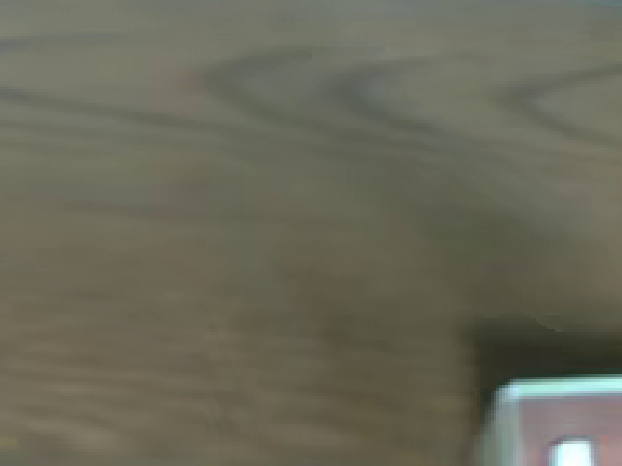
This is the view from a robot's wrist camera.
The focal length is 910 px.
Order the surface at (x=126, y=6) and the surface at (x=534, y=439) by distance to the camera: which is closest? Use a full sentence. Of the surface at (x=126, y=6) and the surface at (x=534, y=439), the one in front from the camera's view is the surface at (x=534, y=439).
Order the surface at (x=126, y=85) and the surface at (x=143, y=299) by distance to the camera: which is closest? Use a full sentence. Of the surface at (x=126, y=85) and the surface at (x=143, y=299), the one in front from the camera's view is the surface at (x=143, y=299).
Order the surface at (x=20, y=224) and the surface at (x=143, y=4) by distance to the camera: which is closest? Use a full sentence. Of the surface at (x=20, y=224) and the surface at (x=143, y=4), the one in front from the camera's view is the surface at (x=20, y=224).
At what distance from the camera does the surface at (x=489, y=18) appear? Report lengths in metres. Use a full sentence. In camera coordinates, the surface at (x=489, y=18) has a depth of 0.634m.
Q: distance between the surface at (x=143, y=299) and the surface at (x=489, y=18)? Report lengths in metres. Use a full sentence. From the surface at (x=143, y=299) to the surface at (x=489, y=18) it is 0.312m.
